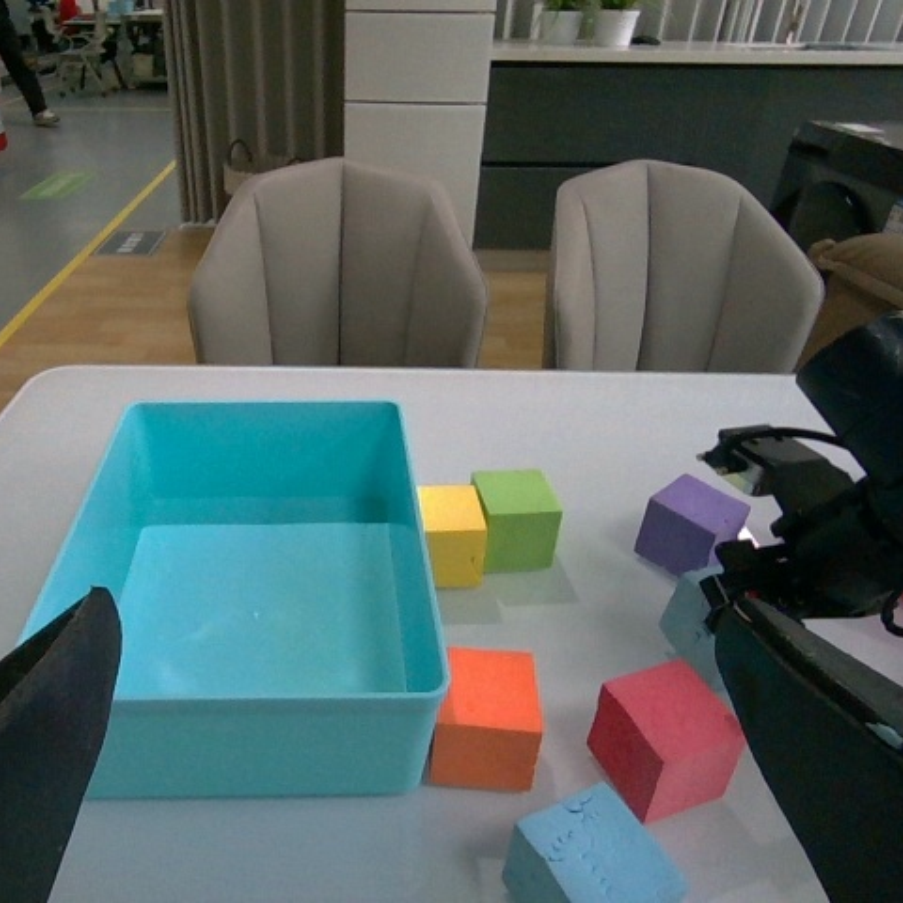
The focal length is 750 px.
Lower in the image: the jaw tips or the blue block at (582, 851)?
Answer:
the blue block at (582, 851)
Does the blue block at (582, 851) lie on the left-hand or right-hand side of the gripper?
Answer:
right
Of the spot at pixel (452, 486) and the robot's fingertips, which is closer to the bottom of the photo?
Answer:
the robot's fingertips
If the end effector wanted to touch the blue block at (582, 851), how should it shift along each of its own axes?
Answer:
right 10.7 cm / down 27.7 cm / forward 14.3 cm
